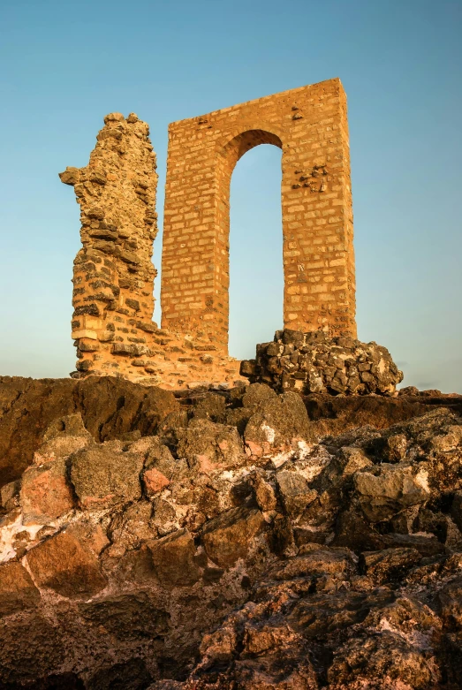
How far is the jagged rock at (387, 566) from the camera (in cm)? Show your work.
Endpoints: (362, 566), (421, 557)
Real size ≈ 21.0 cm
Size in pixels = √((421 − 362)² + (566 − 557)²) = 60 px
Focal length ≈ 520 px
Distance from the camera = focal length × real size / size in pixels = 520 × 21.0 / 60 = 182.0 cm
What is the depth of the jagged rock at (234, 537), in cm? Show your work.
Endpoints: (205, 551), (264, 517)
Real size ≈ 29.8 cm
Size in pixels = √((264 − 205)² + (551 − 517)²) = 68 px
Distance from the camera = focal length × real size / size in pixels = 520 × 29.8 / 68 = 227.9 cm
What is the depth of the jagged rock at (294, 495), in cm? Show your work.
Endpoints: (276, 473), (306, 507)
Real size ≈ 20.6 cm
Size in pixels = √((306 − 276)² + (507 − 473)²) = 45 px
Distance from the camera = focal length × real size / size in pixels = 520 × 20.6 / 45 = 238.0 cm
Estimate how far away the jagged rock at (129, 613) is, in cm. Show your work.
Endpoints: (83, 618), (169, 614)
Real size ≈ 34.8 cm
Size in pixels = √((169 − 83)² + (618 − 614)²) = 86 px
Distance from the camera = focal length × real size / size in pixels = 520 × 34.8 / 86 = 210.4 cm
